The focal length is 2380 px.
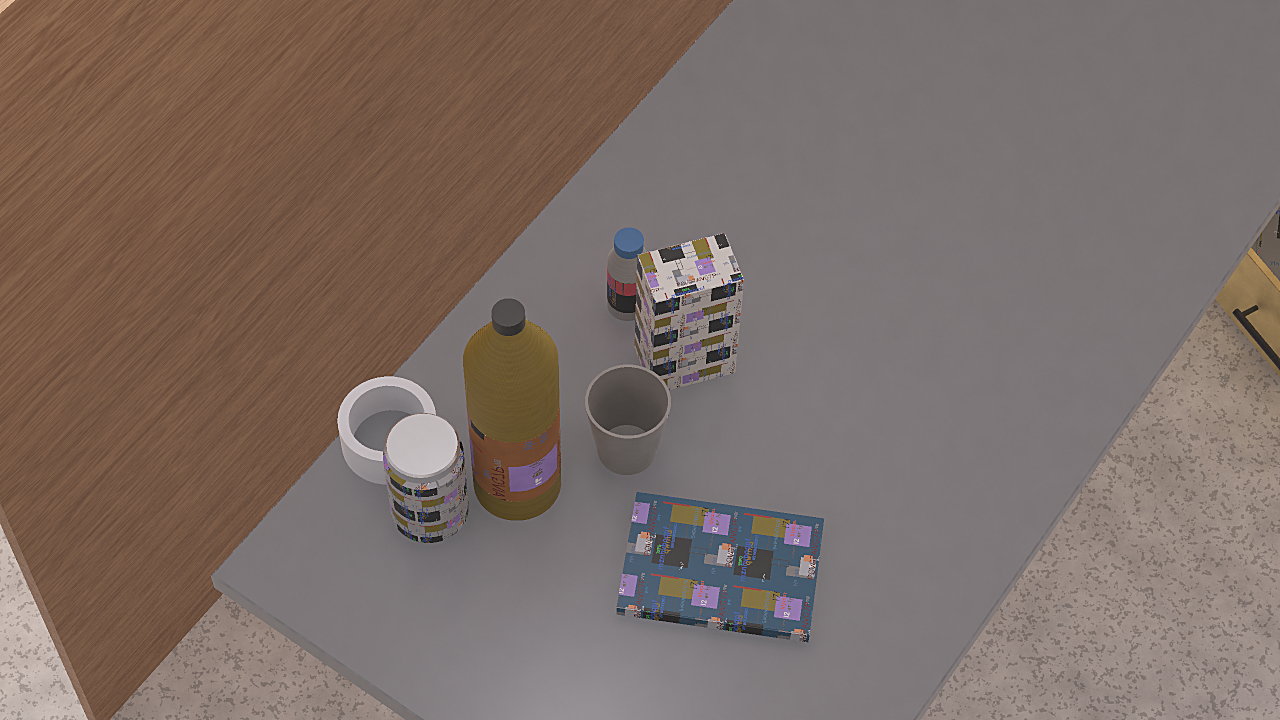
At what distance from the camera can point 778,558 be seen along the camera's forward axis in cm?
232.6

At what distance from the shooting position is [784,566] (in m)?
2.322

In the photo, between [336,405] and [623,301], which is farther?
[336,405]

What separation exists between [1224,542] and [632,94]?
1.070 meters

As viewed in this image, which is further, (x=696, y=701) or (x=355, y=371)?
(x=355, y=371)

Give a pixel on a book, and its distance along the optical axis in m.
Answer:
[721, 567], 2.320 m

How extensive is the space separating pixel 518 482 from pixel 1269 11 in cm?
107.5

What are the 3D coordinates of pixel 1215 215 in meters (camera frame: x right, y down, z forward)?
(0.622, -0.156, 2.574)

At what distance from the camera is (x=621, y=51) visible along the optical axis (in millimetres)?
3406

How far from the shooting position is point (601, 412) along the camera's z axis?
2380mm

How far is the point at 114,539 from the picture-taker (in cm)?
284.9

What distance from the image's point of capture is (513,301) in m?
2.127

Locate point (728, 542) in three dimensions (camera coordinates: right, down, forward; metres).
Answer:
(0.087, 0.179, 2.335)

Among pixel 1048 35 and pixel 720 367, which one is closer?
pixel 720 367

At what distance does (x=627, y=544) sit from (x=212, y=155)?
2.131 ft

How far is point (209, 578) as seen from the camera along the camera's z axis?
314.2 centimetres

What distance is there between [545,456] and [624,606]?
0.165m

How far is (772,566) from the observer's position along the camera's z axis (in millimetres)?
2322
